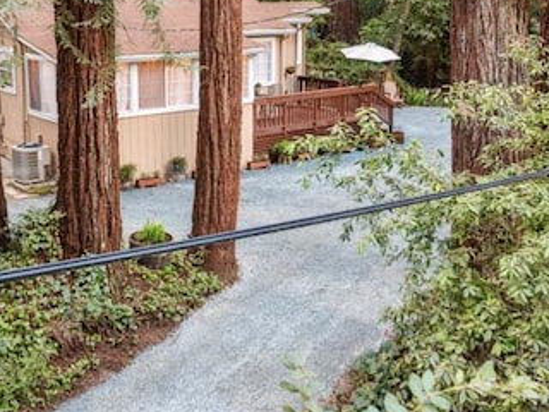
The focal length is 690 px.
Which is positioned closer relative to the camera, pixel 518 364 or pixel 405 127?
pixel 518 364

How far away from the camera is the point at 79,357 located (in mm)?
6868

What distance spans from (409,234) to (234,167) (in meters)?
3.75

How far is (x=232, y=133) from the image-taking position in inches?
318

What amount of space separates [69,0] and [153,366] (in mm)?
3650

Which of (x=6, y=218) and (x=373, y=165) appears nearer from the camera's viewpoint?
(x=373, y=165)

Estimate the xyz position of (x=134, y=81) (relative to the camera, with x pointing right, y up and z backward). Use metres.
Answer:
(-2.37, 2.12, -11.58)

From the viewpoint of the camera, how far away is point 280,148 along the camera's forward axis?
44.2 feet

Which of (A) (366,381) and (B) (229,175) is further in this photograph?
(B) (229,175)

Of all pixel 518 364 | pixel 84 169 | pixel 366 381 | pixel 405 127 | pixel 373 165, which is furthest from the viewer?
pixel 405 127

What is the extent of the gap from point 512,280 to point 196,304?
4.72 m

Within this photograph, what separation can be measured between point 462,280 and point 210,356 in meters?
3.42

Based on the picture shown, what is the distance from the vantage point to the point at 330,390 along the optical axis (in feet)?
21.8

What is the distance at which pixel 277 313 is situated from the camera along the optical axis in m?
7.98

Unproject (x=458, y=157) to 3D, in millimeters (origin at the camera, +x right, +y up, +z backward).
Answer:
(1454, 390, -5393)

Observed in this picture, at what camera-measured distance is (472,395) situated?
2731 millimetres

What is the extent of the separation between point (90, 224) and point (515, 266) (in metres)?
4.68

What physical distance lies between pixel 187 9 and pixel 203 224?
7514 millimetres

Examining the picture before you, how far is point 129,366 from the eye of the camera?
276 inches

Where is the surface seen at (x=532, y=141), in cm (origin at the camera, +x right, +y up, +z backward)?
(176, 44, -464)

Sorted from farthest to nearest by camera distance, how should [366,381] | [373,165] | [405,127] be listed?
[405,127] > [366,381] > [373,165]

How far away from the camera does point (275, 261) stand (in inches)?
368

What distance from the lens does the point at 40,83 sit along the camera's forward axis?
11983mm
